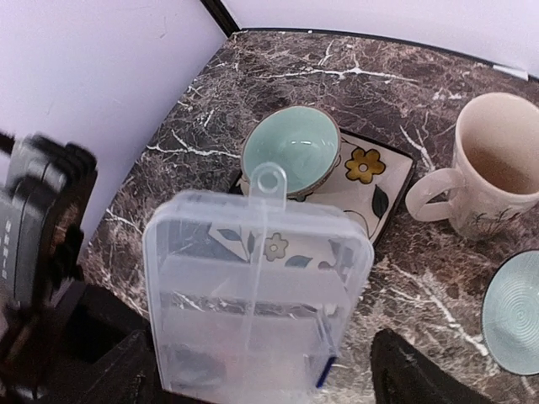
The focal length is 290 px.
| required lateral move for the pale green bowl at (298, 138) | Right |
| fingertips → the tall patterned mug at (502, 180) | 28cm |
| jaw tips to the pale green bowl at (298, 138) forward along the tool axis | 29cm |
